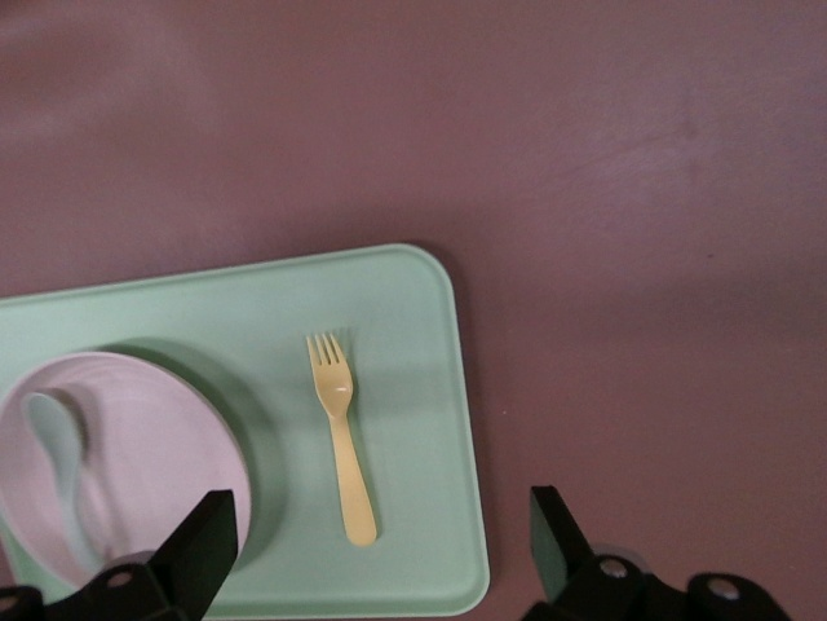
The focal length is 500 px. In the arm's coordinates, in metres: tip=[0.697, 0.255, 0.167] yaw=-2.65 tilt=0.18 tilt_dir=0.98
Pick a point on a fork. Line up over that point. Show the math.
Fork: at (343, 439)
Spot straight below the gripper: (437, 354)
Offset right in the picture ≈ -0.065 m
Offset up in the picture ≈ -0.059 m
Picture right, in the arm's axes = (cos(yaw), sin(yaw)) = (cos(-2.65), sin(-2.65)) = (-0.882, -0.472)
Picture up, in the arm's axes = (-sin(yaw), cos(yaw)) = (0.472, -0.882)
Move = offset right × picture right + offset up × picture up = -0.065 × (-0.882, -0.472) + (-0.059) × (0.472, -0.882) = (0.029, 0.083) m
Target = tip + move = (0.697, 0.255) + (0.029, 0.083) = (0.726, 0.338) m
Length of the move = √(0.029² + 0.083²) = 0.088 m
Lined up before moving (within 0.02 m)? 0.088 ≥ 0.02, so no
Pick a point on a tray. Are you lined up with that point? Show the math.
Tray: at (415, 322)
Spot straight below the gripper: (437, 354)
Offset right in the picture ≈ -0.015 m
Offset up in the picture ≈ 0.021 m
Picture right, in the arm's axes = (cos(yaw), sin(yaw)) = (cos(-2.65), sin(-2.65)) = (-0.882, -0.472)
Picture up, in the arm's axes = (-sin(yaw), cos(yaw)) = (0.472, -0.882)
Move = offset right × picture right + offset up × picture up = -0.015 × (-0.882, -0.472) + 0.021 × (0.472, -0.882) = (0.023, -0.011) m
Target = tip + move = (0.697, 0.255) + (0.023, -0.011) = (0.720, 0.244) m
Length of the move = √(0.023² + (-0.011)²) = 0.025 m
Lined up (within 0.02 m)? 0.025 ≥ 0.02, so no
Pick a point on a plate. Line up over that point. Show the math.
Plate: at (154, 453)
Spot straight below the gripper: (437, 354)
Offset right in the picture ≈ -0.210 m
Offset up in the picture ≈ -0.080 m
Picture right, in the arm's axes = (cos(yaw), sin(yaw)) = (cos(-2.65), sin(-2.65)) = (-0.882, -0.472)
Picture up, in the arm's axes = (-sin(yaw), cos(yaw)) = (0.472, -0.882)
Move = offset right × picture right + offset up × picture up = -0.210 × (-0.882, -0.472) + (-0.080) × (0.472, -0.882) = (0.147, 0.170) m
Target = tip + move = (0.697, 0.255) + (0.147, 0.170) = (0.844, 0.425) m
Length of the move = √(0.147² + 0.170²) = 0.225 m
Lined up before moving (within 0.02 m)? 0.225 ≥ 0.02, so no
